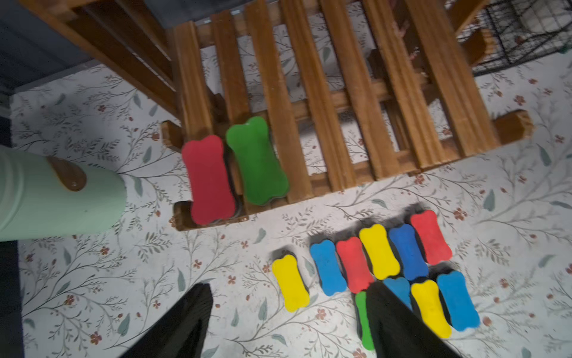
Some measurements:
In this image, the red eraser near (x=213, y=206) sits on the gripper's left.
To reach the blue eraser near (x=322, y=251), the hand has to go right.
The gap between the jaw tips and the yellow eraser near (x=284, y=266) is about two hundred fifteen millimetres.
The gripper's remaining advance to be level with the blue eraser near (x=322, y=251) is one hundred fifty-eight millimetres.
